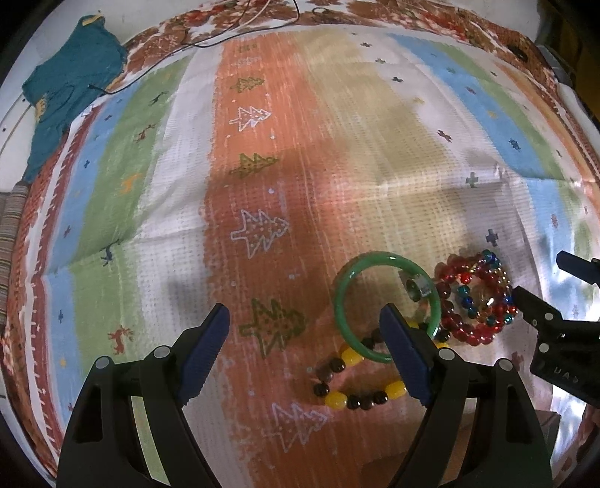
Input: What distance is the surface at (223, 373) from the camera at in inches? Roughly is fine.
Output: 5
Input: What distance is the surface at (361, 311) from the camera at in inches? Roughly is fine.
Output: 6
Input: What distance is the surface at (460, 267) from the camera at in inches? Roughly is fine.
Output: 6
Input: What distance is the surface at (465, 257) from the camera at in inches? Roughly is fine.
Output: 6
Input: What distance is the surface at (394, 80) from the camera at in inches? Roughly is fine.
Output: 9
